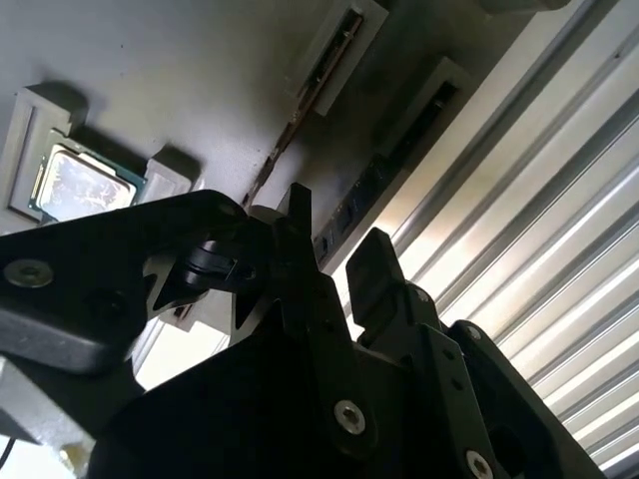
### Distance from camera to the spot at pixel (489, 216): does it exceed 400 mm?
No

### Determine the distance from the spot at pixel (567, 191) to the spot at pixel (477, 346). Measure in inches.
4.1 in

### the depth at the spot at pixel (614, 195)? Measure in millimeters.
170 mm

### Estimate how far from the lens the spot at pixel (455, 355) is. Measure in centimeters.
9.2 cm

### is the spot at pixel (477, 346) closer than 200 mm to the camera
Yes

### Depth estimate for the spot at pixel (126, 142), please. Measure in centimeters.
15.2 cm

